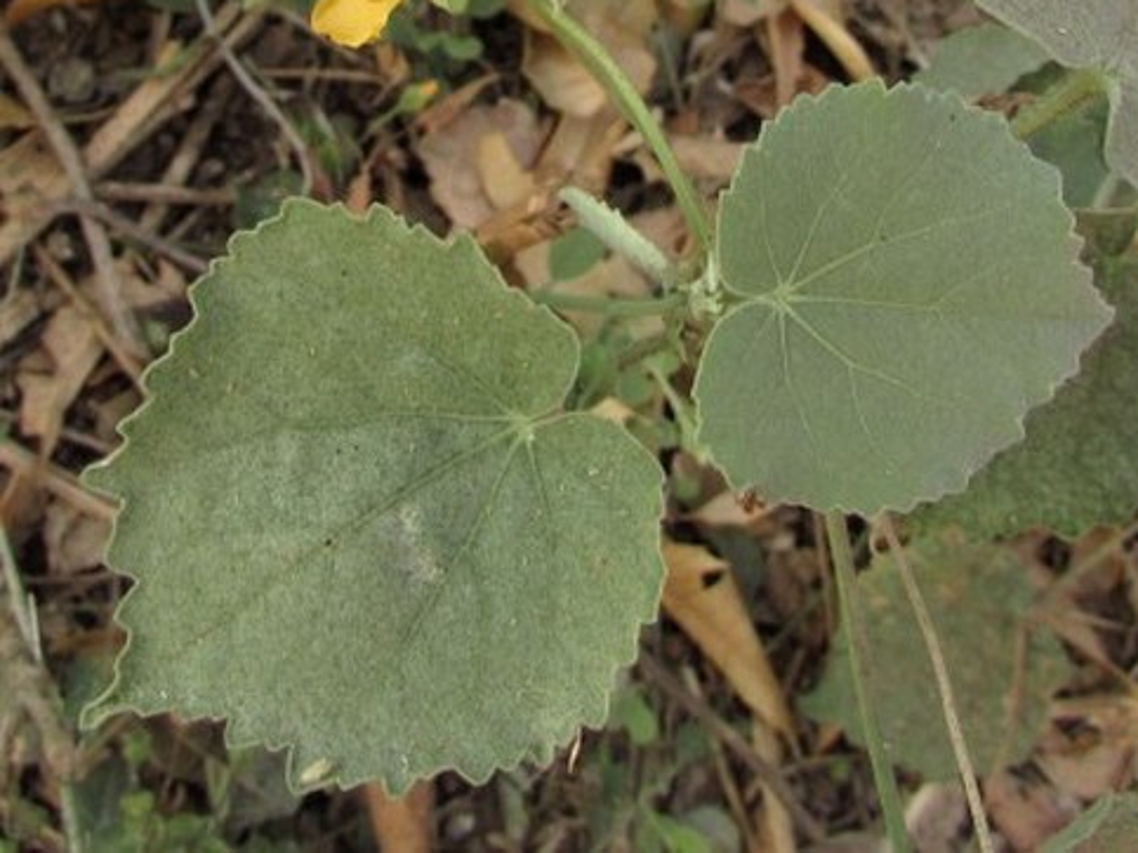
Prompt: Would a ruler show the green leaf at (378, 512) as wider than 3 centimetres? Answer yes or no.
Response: Yes.

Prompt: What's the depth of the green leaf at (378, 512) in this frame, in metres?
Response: 0.27 metres.

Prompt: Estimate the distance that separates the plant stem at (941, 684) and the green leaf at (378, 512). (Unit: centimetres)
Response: 6 centimetres.

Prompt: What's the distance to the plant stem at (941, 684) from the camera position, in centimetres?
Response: 29 centimetres.

